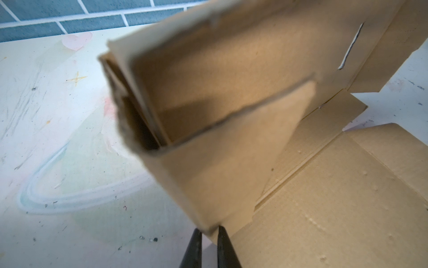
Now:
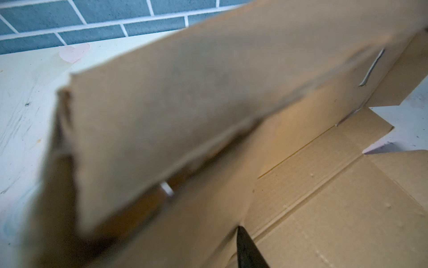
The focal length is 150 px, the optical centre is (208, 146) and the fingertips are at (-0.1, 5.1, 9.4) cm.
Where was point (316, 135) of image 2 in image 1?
[303, 116]
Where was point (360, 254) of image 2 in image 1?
[342, 215]
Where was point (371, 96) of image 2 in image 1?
[353, 82]
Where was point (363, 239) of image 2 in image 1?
[345, 202]
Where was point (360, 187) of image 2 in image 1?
[342, 160]
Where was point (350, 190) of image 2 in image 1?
[333, 163]
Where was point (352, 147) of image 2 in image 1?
[333, 125]
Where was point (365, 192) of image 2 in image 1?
[346, 164]
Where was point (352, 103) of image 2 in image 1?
[333, 87]
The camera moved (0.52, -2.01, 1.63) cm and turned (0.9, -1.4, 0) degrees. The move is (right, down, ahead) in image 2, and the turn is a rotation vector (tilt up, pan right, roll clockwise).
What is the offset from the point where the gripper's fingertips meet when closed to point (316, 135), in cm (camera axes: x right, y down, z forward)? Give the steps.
In image 1: (303, 116)
Lens distortion: small, but non-square pixels can throw off triangulation
Depth by eye: about 17.0 cm
Right of the camera = (x - centre x) * depth / focal length = (316 - 208) * 17.0 / 150 = 12.2 cm
Down from the camera = (y - centre y) * depth / focal length = (135 - 146) * 17.0 / 150 = -1.2 cm
From the fingertips = (right, down, depth) - fingertips = (12.2, -1.2, 17.0) - (-0.1, 5.1, 9.4) = (12.3, -6.3, 7.6) cm
Between the fingers? no
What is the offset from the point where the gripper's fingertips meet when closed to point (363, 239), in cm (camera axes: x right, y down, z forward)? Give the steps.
In image 1: (345, 202)
Lens distortion: small, but non-square pixels can throw off triangulation
Depth by eye: about 13.6 cm
Right of the camera: about 14.2 cm
Down from the camera: about 7.8 cm
From the fingertips = (right, down, depth) - fingertips = (14.2, 7.8, 13.6) - (-0.1, 5.1, 9.4) = (14.3, 2.7, 4.2) cm
Between the fingers? no
